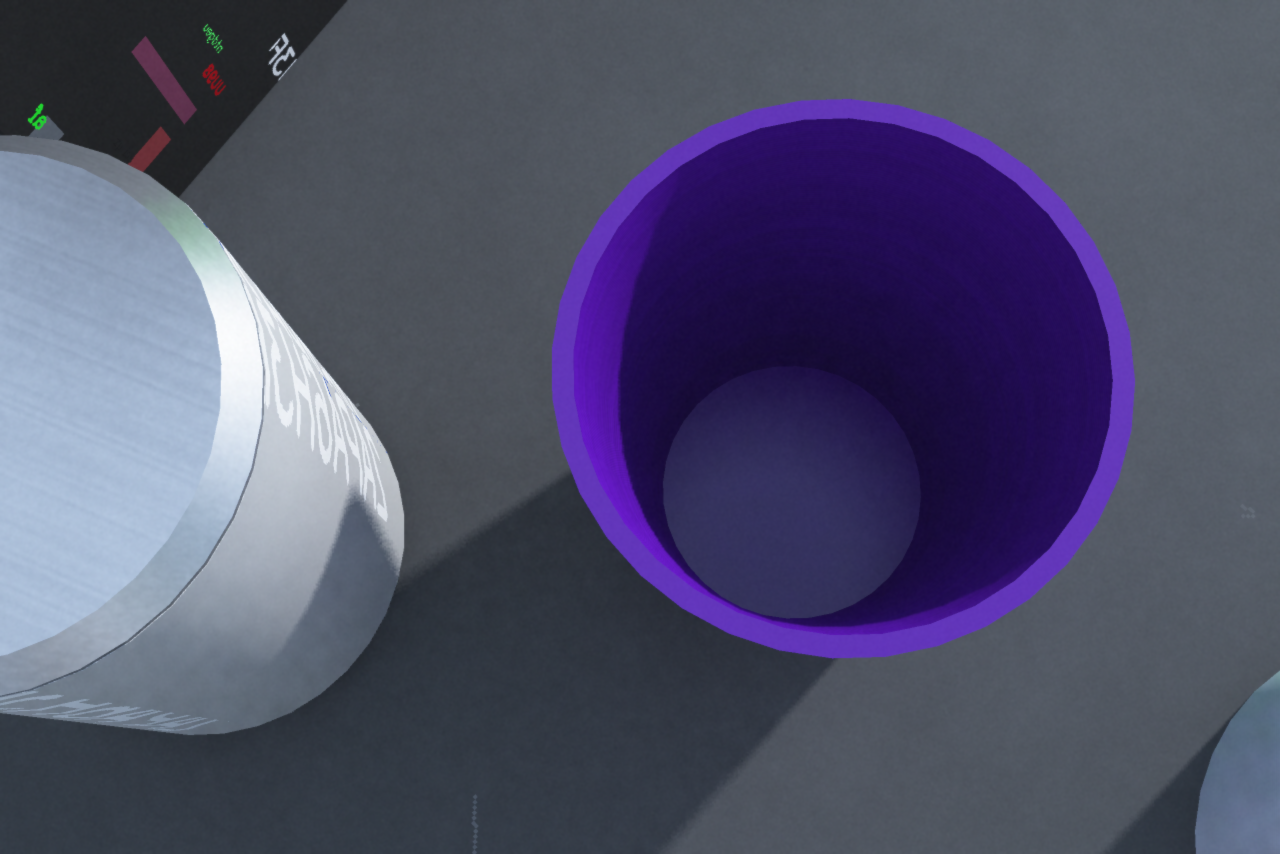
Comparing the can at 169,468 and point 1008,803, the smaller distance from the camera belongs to the can at 169,468.
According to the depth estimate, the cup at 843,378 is 11.4 in from the camera.
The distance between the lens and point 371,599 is 10.4 in.
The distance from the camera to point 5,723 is 11.1 in.
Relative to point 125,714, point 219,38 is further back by 2.6 in.
